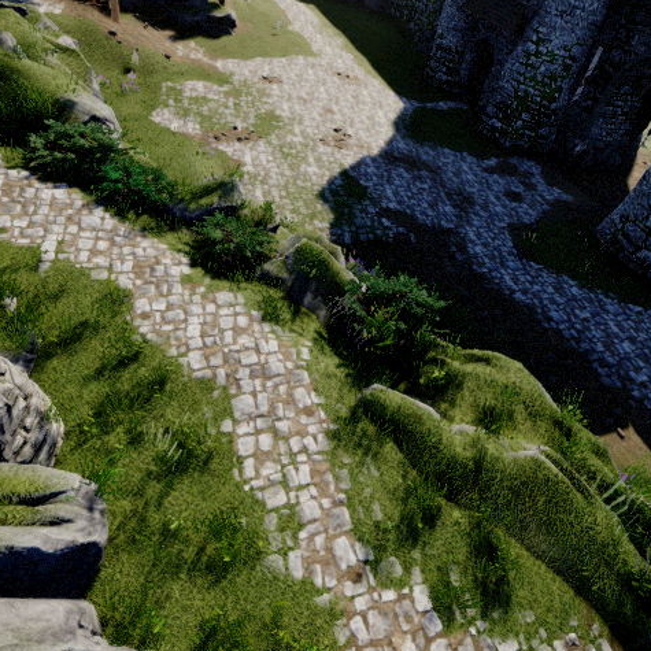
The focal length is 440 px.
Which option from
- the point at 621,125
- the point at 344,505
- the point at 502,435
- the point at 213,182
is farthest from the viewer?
the point at 621,125

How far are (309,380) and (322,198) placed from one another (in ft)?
33.9

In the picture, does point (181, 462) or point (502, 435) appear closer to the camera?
point (181, 462)

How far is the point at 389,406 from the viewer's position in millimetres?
8459

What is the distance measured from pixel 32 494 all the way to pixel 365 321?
6.65 meters

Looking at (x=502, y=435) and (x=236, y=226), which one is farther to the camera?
(x=236, y=226)

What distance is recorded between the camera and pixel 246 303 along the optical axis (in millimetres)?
9973

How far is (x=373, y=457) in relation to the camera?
8.01 metres

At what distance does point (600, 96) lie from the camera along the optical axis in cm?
2193

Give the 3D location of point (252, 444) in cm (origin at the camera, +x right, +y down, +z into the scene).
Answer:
(-122, 203, 788)

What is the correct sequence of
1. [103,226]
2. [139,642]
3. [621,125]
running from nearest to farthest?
[139,642] < [103,226] < [621,125]

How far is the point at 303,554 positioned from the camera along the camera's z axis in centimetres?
686

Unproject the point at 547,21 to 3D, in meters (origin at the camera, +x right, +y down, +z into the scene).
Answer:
(11.44, -15.64, 20.65)

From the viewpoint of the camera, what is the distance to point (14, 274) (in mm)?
9325

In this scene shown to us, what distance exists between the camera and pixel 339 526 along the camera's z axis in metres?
7.18

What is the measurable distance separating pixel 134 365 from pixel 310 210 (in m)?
9.95

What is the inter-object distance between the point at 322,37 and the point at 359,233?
25.4m

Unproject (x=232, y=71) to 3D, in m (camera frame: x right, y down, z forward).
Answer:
(-5.30, -14.70, 24.82)

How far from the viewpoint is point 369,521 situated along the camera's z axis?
7278 millimetres

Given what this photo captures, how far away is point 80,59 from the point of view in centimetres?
1863

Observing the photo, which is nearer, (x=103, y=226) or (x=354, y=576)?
(x=354, y=576)

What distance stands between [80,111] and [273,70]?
1657 cm

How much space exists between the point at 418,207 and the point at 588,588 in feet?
47.4
